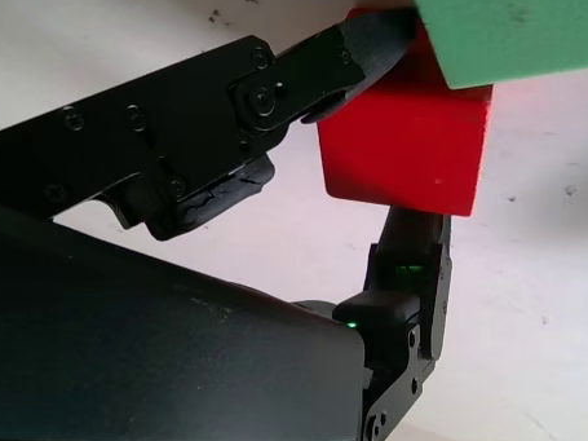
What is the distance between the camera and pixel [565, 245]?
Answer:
Approximately 23.6 cm.
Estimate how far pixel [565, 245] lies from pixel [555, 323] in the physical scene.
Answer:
I'd say 8.8 cm.
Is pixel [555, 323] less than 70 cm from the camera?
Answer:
Yes.
